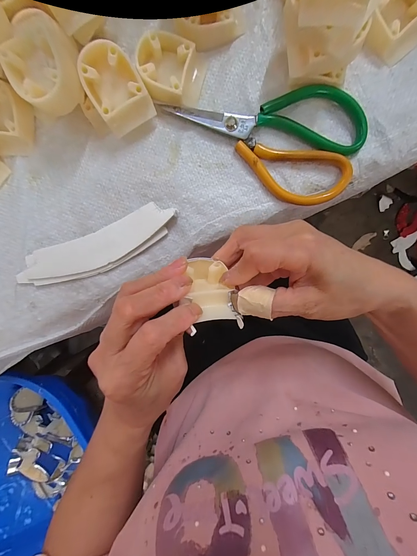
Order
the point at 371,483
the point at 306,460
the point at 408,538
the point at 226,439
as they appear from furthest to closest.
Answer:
the point at 226,439, the point at 306,460, the point at 371,483, the point at 408,538

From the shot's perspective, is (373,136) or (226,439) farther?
(373,136)

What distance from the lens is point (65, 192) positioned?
0.26 meters

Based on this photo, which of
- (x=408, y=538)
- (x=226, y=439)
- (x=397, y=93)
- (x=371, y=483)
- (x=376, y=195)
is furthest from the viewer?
(x=376, y=195)

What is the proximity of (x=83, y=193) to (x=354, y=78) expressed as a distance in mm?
283

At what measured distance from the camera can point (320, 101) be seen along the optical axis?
0.24 m

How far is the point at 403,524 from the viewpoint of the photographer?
13.3 centimetres

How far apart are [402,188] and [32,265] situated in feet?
3.77

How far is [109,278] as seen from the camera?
265 millimetres

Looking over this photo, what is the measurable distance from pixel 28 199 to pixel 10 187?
22 millimetres

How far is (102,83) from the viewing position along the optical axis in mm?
222

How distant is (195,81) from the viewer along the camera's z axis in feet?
0.80

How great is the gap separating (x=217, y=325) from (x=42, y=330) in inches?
8.65

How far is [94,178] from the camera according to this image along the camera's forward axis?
0.843 ft

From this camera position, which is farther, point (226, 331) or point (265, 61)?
point (226, 331)

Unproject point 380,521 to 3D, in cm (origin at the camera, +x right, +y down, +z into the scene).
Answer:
(9.3, 13.1, 13.7)

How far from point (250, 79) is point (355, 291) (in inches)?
8.57

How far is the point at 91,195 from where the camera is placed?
257 millimetres

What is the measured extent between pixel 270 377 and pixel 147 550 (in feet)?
0.50

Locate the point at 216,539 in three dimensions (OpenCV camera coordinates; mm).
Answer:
(4, 151, 146)

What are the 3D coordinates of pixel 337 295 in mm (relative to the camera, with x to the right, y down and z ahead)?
(84, 11, 165)

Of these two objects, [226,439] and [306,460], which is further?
[226,439]

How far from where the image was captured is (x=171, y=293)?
0.553 feet
